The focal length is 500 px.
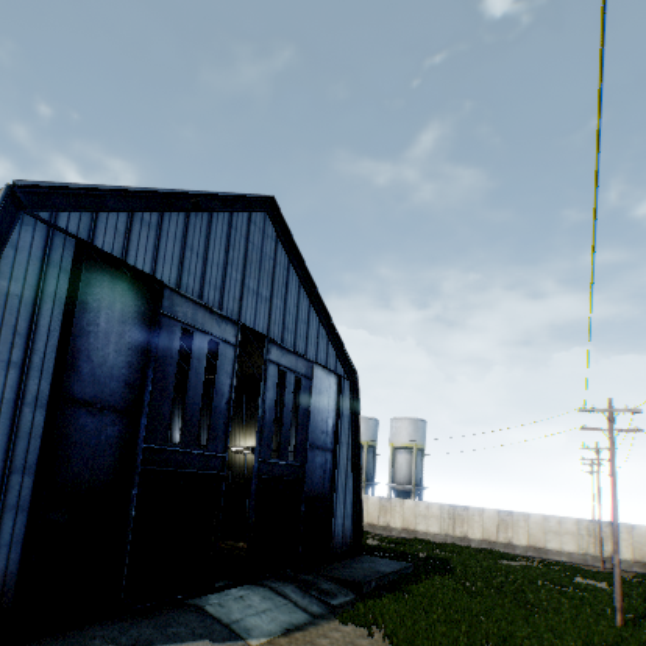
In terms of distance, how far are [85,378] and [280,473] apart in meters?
11.2

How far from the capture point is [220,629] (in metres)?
14.4

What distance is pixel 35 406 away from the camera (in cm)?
1199

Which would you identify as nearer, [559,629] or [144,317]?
[144,317]

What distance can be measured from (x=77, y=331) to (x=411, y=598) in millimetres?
17897

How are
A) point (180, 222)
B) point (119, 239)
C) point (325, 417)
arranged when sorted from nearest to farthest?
point (119, 239), point (180, 222), point (325, 417)

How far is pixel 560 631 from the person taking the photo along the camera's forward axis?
1846 cm

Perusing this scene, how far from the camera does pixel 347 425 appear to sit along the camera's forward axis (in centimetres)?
3039

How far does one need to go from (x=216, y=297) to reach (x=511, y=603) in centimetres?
2034

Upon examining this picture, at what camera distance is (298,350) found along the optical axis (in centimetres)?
2539

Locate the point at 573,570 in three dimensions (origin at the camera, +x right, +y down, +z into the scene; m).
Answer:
(18.23, 18.33, 37.48)

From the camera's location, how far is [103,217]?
48.3ft

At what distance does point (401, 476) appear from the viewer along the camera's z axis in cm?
5623

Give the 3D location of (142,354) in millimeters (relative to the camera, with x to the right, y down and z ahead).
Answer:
(-6138, 1082, 16252)

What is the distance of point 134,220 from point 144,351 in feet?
14.0

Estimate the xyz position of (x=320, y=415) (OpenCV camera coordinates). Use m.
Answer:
(-0.24, 5.13, 27.12)

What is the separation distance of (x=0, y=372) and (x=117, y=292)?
492 centimetres

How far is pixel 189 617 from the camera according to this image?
1436cm

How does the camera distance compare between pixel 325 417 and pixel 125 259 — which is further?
pixel 325 417

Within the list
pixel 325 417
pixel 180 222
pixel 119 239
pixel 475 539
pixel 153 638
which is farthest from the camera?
pixel 475 539

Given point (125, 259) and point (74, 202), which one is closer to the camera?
point (74, 202)

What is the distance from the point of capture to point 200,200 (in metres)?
18.5

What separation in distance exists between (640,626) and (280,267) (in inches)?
858
